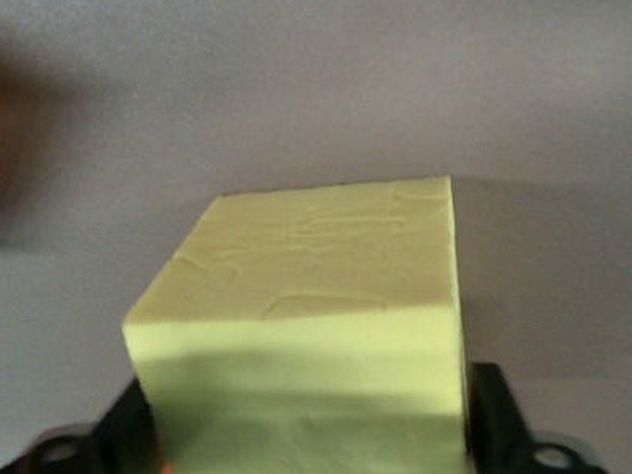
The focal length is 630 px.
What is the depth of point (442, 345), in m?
0.111
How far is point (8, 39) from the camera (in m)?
0.162
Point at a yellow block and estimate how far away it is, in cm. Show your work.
Location: (295, 339)
Opposite edges: (141, 381), (462, 357)
Apparent span = √((462 − 141)² + (381 − 357)²) = 322 px
Real span ≈ 6.2 cm
Depth = focal length × real span ÷ apparent span = 630 × 6.2 ÷ 322 = 12.1 cm
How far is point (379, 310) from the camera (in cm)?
11.1
